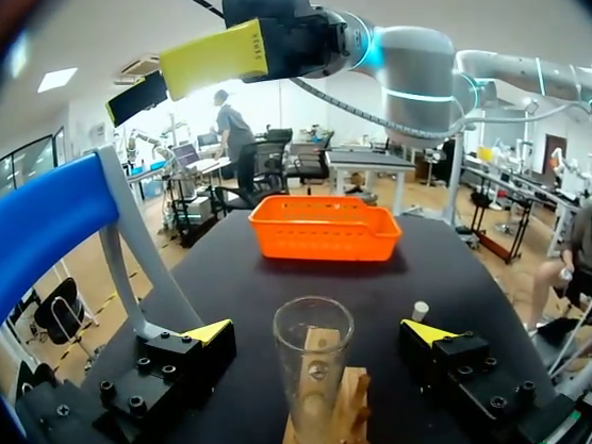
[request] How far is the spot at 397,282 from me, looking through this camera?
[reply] Approximately 36.6 centimeters.
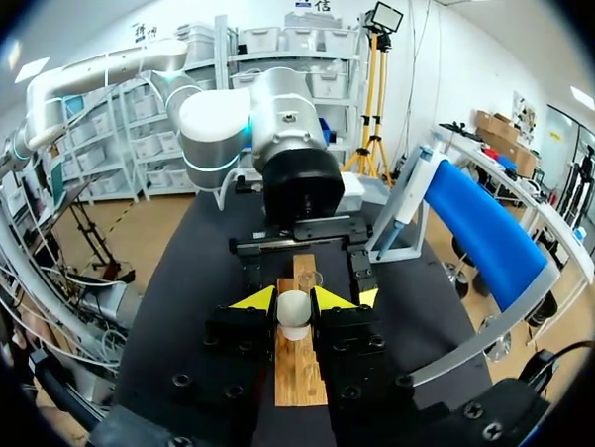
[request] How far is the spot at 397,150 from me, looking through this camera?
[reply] Approximately 231.7 centimeters.
